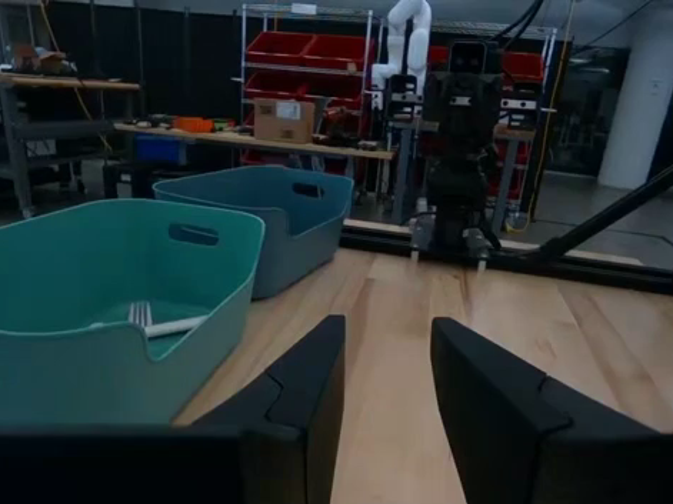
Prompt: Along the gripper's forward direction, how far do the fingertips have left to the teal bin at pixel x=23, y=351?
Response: 10.7cm

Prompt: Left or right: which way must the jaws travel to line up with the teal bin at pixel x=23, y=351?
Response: left

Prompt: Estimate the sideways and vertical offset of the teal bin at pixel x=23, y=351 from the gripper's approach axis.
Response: 18.0cm left; 6.8cm down

